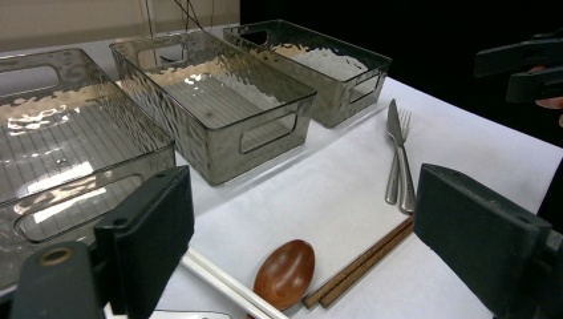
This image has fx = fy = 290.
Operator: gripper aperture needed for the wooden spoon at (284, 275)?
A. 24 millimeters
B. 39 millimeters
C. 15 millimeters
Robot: B.
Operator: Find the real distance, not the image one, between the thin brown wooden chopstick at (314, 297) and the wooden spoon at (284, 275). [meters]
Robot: 0.030 meters
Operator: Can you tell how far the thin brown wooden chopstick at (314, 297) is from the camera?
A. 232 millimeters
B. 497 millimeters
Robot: A.
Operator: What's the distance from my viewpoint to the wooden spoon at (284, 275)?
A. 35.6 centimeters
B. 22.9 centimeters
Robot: B.
